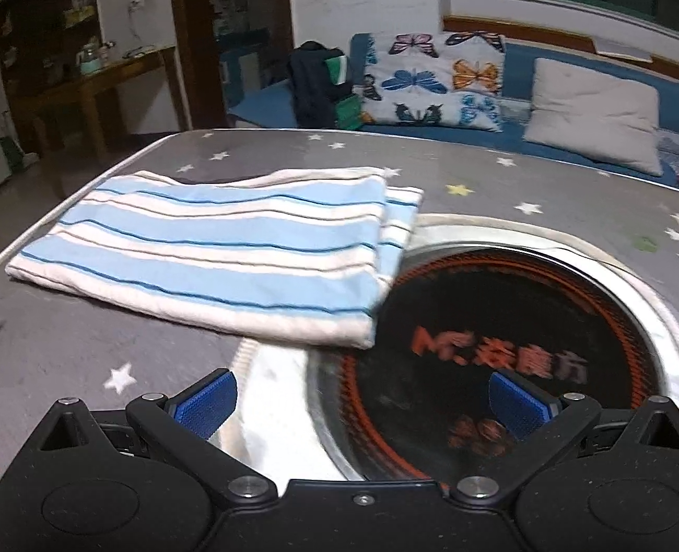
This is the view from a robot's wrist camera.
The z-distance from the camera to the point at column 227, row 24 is 3.06 metres.
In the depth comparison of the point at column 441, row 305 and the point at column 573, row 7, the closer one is the point at column 441, row 305.
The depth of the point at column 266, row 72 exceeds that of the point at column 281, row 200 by 2.89 metres.
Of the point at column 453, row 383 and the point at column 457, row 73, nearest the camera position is the point at column 453, row 383.
